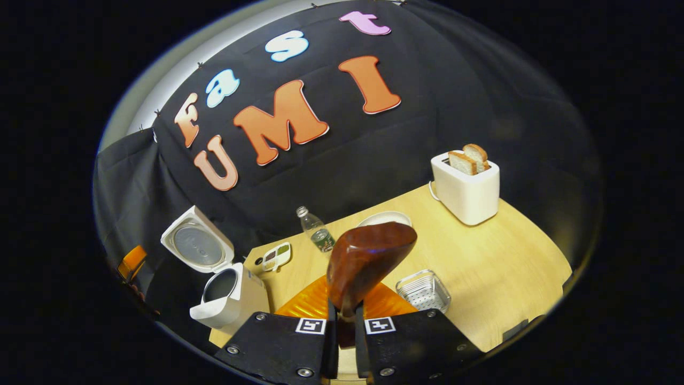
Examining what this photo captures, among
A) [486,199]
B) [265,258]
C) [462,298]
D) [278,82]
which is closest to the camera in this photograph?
[462,298]

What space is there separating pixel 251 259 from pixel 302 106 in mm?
850

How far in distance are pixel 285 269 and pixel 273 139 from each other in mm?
594

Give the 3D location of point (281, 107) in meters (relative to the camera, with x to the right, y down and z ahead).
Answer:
(-0.251, -0.406, 0.579)

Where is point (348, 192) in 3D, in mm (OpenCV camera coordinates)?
(22, -19, 757)

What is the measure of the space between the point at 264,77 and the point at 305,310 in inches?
33.25

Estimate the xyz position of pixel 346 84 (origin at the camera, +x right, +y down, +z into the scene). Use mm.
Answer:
(11, -493, 535)

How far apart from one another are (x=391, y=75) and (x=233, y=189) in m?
0.94

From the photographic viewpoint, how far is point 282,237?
2.908ft

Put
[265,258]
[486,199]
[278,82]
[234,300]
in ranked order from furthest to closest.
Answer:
[265,258], [278,82], [486,199], [234,300]

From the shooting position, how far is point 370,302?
0.292 feet

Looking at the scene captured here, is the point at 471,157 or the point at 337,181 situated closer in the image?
the point at 471,157

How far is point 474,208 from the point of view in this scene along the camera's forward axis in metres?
0.33

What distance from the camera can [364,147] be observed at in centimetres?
66.1

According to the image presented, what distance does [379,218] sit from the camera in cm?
57.5

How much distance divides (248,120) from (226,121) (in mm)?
133

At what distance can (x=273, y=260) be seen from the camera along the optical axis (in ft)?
2.06

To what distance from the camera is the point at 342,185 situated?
2.436 feet

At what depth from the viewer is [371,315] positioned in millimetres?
74

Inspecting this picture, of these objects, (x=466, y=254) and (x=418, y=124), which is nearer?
(x=466, y=254)

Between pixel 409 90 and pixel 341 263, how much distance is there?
0.74 meters

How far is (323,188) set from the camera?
2.463 ft

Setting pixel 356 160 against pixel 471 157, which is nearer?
pixel 471 157
